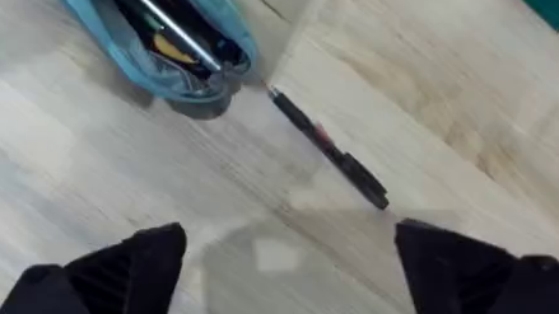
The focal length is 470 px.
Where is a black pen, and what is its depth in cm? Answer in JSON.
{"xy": [345, 162], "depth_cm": 38.3}
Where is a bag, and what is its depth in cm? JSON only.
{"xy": [149, 69], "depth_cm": 30.6}
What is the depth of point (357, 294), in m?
0.387
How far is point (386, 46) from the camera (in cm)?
38.9
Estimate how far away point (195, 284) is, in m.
0.381
